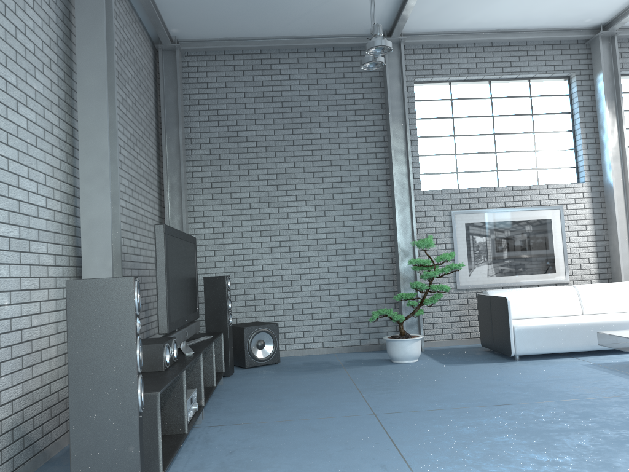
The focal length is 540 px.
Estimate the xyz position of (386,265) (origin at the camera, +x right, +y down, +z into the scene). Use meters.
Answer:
(0.92, 0.37, 6.96)

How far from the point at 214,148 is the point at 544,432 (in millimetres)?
5095

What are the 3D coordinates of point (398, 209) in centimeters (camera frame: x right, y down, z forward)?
(105, -33, 680)

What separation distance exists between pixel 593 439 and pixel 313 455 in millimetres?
1575

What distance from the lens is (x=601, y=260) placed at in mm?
7123

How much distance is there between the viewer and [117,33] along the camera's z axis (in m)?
5.21

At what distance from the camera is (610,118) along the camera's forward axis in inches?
277

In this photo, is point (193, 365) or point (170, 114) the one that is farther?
point (170, 114)

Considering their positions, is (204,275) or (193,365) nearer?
(193,365)

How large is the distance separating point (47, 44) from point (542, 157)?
616cm

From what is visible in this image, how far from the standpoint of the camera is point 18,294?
2989mm

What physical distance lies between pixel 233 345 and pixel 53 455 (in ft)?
10.0

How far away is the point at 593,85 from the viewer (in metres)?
7.29

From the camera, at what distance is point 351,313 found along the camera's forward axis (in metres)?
6.89

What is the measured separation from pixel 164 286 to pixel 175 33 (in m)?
4.07

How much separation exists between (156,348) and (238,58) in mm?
4847

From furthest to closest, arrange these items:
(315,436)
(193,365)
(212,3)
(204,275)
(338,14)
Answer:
(204,275) > (338,14) > (212,3) > (193,365) > (315,436)

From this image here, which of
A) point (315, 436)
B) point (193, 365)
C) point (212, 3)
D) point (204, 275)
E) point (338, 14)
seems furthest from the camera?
point (204, 275)

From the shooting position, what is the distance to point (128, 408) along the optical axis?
2.03m

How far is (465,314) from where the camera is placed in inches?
274

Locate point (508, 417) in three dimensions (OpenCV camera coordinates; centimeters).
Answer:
(128, 119, 358)

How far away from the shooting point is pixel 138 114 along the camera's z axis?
5846mm

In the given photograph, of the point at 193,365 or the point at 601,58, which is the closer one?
the point at 193,365
